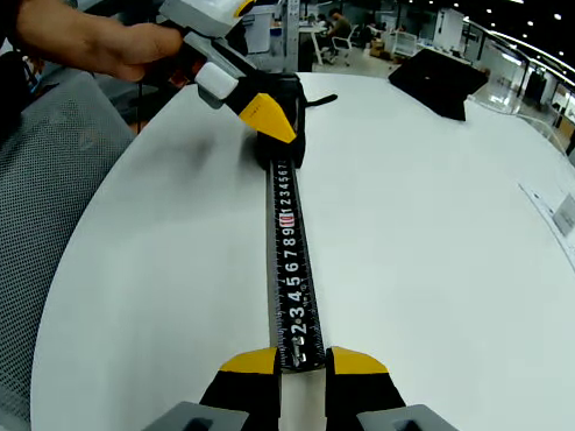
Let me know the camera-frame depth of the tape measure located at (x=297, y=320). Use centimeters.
about 12.0 cm
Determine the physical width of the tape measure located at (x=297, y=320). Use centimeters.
about 2.3 cm
